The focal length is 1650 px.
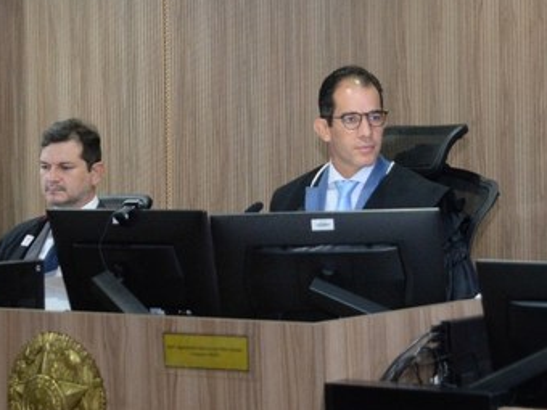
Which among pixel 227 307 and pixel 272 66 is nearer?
pixel 227 307

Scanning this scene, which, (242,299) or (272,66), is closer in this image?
(242,299)

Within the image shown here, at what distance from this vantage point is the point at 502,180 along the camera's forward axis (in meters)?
6.02

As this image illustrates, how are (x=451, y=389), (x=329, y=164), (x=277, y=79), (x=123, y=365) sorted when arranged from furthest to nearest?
(x=277, y=79)
(x=329, y=164)
(x=123, y=365)
(x=451, y=389)

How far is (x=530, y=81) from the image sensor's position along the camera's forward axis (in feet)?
19.4

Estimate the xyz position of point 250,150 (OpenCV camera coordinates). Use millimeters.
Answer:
(-94, -222, 6717)

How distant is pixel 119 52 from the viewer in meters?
7.09

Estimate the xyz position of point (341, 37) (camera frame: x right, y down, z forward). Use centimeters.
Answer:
(27, -65, 641)

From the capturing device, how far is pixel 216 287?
388cm

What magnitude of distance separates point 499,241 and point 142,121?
5.86 feet

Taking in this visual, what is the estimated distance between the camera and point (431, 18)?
6.16m

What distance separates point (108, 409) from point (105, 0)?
3.63m

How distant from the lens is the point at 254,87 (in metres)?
6.69

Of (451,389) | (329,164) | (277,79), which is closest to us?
(451,389)

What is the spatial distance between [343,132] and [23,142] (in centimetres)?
275

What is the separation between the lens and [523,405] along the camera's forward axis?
3.23 m

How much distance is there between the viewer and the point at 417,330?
356cm

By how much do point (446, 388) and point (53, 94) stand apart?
4408 mm

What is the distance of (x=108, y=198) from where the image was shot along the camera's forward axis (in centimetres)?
550

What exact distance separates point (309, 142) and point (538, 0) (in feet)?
3.76

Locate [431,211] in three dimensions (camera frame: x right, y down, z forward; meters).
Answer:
(0.35, 0.01, 3.67)

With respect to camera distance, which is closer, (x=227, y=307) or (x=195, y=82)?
(x=227, y=307)

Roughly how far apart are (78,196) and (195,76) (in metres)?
1.47
